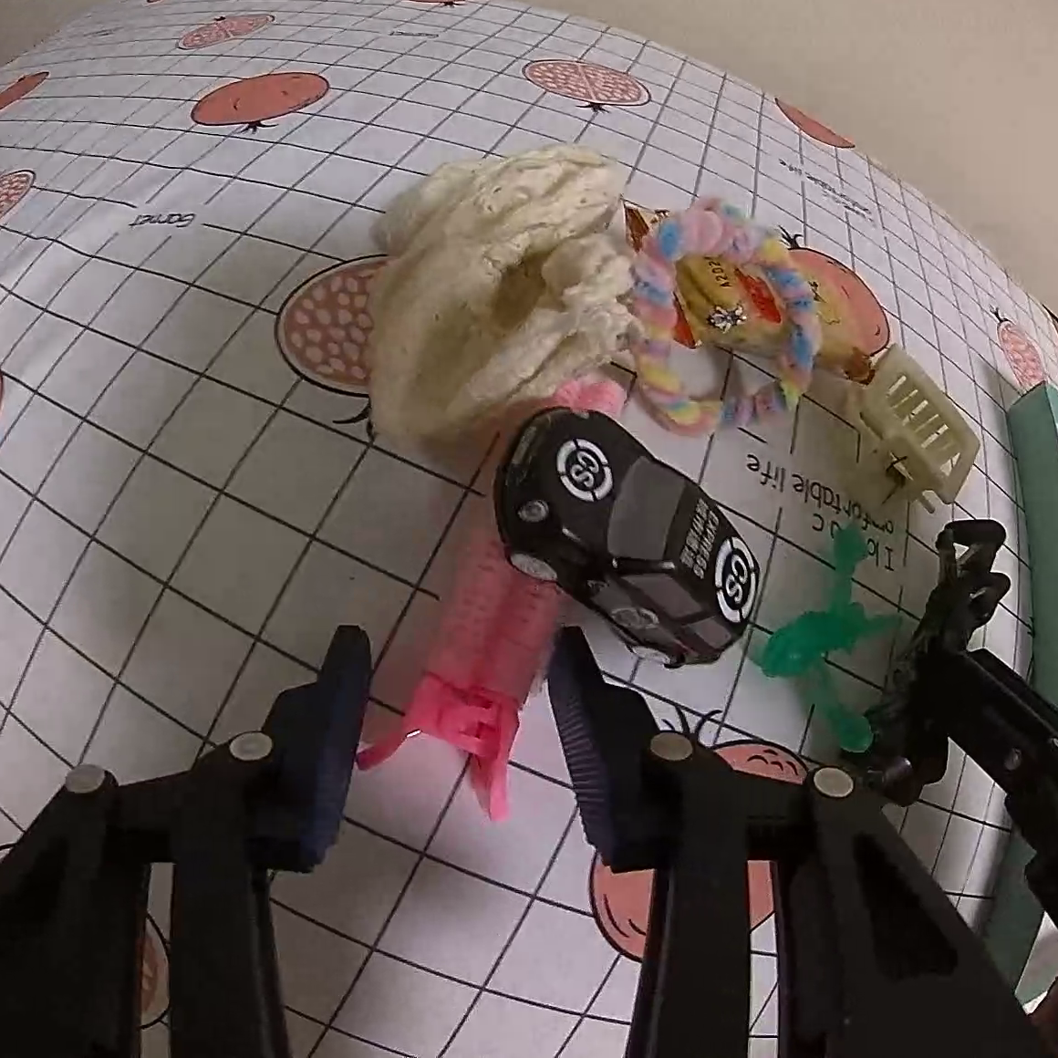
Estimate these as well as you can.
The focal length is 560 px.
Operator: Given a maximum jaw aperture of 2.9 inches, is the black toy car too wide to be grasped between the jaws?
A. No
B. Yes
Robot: A. No
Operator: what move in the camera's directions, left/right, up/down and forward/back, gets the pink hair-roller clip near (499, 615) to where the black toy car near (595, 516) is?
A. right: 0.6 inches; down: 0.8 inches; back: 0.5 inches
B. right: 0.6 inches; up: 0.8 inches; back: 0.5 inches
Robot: B. right: 0.6 inches; up: 0.8 inches; back: 0.5 inches
